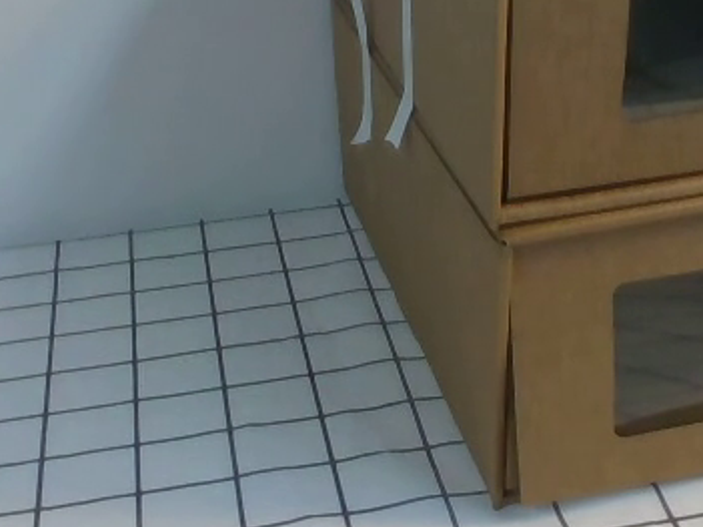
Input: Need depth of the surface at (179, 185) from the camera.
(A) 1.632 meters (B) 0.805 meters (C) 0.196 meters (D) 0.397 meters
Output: (B) 0.805 meters
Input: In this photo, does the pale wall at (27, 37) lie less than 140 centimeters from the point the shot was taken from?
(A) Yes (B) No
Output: (A) Yes
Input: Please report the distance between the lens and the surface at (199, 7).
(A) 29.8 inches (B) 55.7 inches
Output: (A) 29.8 inches
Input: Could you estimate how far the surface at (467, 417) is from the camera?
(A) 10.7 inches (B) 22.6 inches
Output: (B) 22.6 inches
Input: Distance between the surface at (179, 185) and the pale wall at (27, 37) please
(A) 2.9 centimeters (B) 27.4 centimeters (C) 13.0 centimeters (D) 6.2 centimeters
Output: (C) 13.0 centimeters
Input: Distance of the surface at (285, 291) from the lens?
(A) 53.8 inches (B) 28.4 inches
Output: (B) 28.4 inches
